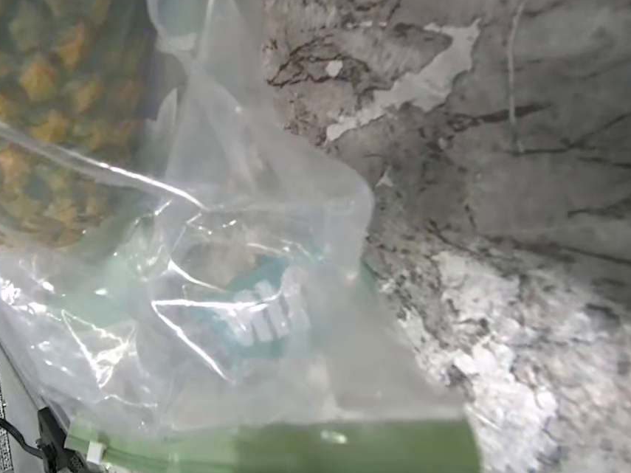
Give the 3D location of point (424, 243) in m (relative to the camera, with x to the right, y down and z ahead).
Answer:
(0.027, 0.001, 0.143)

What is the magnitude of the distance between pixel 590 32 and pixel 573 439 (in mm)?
82

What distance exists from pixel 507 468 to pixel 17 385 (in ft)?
1.878

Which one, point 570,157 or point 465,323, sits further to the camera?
point 465,323

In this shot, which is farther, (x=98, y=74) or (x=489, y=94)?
(x=98, y=74)

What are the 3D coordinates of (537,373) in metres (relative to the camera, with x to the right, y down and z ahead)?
(0.049, 0.029, 0.132)

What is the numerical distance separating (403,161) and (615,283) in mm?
51

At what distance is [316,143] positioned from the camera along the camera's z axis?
0.158m

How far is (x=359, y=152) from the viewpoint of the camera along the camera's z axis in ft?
0.491

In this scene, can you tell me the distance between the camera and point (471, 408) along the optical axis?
0.145 meters

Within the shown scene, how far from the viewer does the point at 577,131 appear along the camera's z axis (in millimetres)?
115

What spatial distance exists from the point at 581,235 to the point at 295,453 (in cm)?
7.3

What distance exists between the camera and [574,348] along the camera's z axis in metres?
0.125

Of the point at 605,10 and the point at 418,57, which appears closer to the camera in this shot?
the point at 605,10

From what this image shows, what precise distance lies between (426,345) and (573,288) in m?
0.040

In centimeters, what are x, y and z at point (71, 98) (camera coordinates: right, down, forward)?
(-7.8, -4.1, 14.4)

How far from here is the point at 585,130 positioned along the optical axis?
0.374 feet

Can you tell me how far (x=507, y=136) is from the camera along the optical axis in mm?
124

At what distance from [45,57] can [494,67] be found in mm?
121

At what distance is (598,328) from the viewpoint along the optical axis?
12.1 centimetres

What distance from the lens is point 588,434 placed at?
12.8 centimetres
